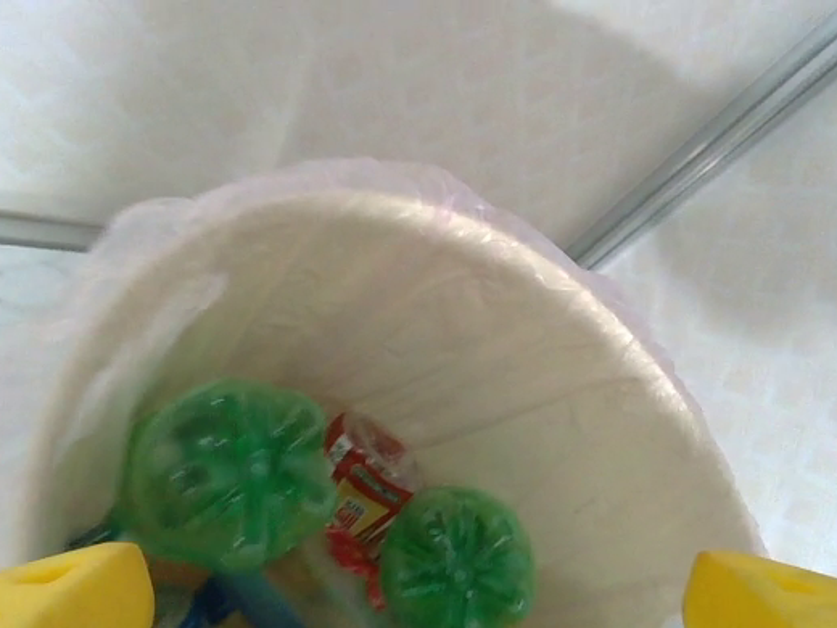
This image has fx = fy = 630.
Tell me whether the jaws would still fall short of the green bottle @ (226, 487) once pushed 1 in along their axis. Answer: yes
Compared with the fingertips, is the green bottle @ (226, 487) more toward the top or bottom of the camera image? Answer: top
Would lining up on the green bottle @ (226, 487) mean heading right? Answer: no
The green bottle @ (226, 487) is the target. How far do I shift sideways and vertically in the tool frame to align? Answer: left 2.2 in, down 1.8 in
